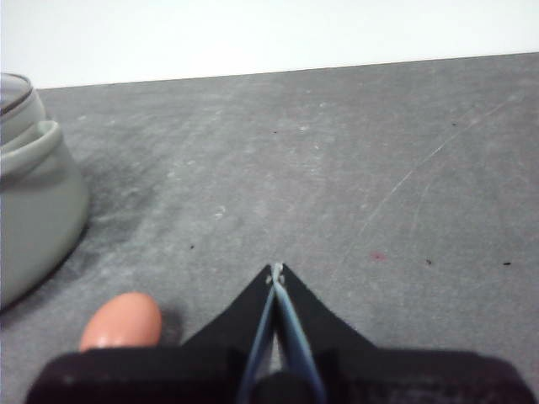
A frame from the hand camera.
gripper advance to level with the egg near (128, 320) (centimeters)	7
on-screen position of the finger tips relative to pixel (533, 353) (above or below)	above
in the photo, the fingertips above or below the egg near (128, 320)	above
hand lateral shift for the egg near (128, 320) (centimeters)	9 to the left
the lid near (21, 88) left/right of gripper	left
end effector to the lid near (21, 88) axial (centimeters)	23
